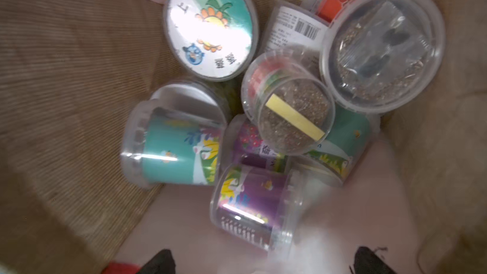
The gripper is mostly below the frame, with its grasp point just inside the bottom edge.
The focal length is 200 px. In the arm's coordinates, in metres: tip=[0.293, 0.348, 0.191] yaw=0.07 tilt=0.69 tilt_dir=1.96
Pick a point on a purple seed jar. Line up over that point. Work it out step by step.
Purple seed jar: pixel (251, 206)
Going straight down, the gripper lands at: (284, 232)
Gap right in the picture ≈ -0.024 m
Gap up in the picture ≈ 0.017 m
Picture right, in the arm's axes = (cos(yaw), sin(yaw)) = (cos(0.07), sin(0.07)) = (0.998, 0.070)
Picture up, in the arm's axes = (-sin(yaw), cos(yaw)) = (-0.070, 0.998)
Move = gap right * picture right + gap up * picture up = -0.024 * (0.998, 0.070) + 0.017 * (-0.070, 0.998) = (-0.025, 0.015) m
New position = tip + move = (0.293, 0.348) + (-0.025, 0.015) = (0.268, 0.363) m
Length of the move = sqrt((-0.025)^2 + 0.015^2) = 0.029 m
Lined up before moving (within 0.02 m)? 0.029 >= 0.02, so no
